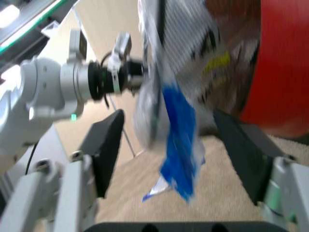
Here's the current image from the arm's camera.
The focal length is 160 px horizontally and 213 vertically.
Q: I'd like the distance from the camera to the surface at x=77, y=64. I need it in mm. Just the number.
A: 341
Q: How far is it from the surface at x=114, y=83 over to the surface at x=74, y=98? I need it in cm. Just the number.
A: 9.5
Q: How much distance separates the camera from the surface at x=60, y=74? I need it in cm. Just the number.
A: 33.8
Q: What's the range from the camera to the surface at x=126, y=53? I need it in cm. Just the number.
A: 33.7
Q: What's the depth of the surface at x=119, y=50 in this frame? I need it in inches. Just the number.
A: 13.1
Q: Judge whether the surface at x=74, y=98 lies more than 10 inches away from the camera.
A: Yes.
